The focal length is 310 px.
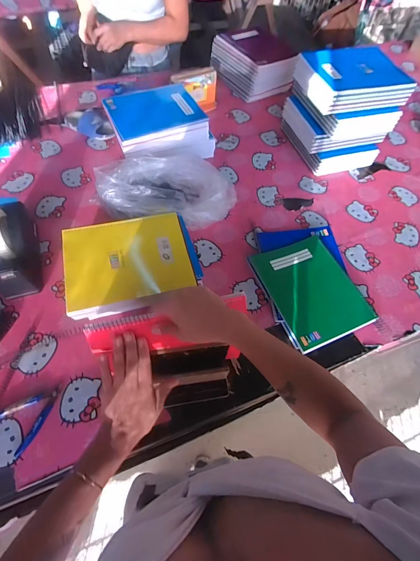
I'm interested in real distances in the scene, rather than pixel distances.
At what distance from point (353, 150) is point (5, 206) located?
953 mm

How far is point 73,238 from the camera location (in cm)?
65.5

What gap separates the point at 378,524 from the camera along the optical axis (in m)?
0.230

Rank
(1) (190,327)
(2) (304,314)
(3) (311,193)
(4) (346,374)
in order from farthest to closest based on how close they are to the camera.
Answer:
(4) (346,374) > (3) (311,193) > (2) (304,314) > (1) (190,327)

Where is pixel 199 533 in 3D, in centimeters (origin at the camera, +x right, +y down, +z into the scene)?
(-1.0, 22.9, 27.9)

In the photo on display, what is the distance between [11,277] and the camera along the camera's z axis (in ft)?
2.067

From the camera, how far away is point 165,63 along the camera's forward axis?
1.330 metres

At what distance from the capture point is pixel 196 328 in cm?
43.8

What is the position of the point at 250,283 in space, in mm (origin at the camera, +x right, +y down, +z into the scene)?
(98, 6, 750)

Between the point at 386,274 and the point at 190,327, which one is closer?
the point at 190,327

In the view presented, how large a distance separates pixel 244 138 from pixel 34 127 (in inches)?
27.06

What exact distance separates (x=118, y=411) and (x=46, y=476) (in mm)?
197

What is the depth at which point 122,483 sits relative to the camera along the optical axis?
1.319 m

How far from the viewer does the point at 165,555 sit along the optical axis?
26.2 centimetres

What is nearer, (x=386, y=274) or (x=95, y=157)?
(x=386, y=274)

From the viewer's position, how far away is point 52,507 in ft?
1.276

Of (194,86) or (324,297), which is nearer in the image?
(324,297)

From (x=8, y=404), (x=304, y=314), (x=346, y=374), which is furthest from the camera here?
(x=346, y=374)

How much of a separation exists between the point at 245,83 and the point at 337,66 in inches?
15.32

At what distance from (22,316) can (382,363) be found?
5.660ft

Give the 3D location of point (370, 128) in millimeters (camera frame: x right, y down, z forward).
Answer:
(465, -440, 890)

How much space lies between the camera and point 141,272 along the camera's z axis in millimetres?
645

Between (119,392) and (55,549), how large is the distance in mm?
189
